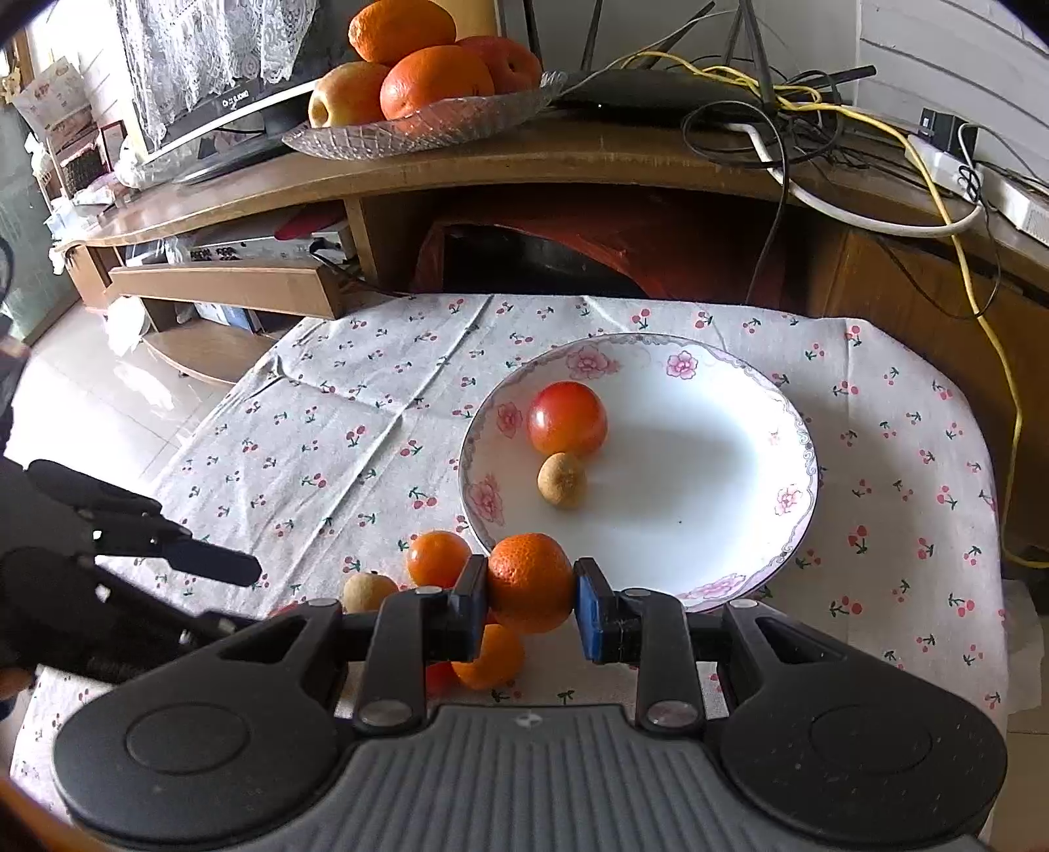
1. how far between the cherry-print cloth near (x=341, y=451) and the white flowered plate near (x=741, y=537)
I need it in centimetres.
24.9 cm
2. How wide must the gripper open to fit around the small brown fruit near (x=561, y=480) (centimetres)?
2.4 cm
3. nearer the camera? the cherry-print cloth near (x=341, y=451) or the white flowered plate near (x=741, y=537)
the white flowered plate
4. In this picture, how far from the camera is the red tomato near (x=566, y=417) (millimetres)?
249 mm
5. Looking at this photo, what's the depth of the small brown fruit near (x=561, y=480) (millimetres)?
239 mm
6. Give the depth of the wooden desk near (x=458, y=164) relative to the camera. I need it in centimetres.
30.0 cm
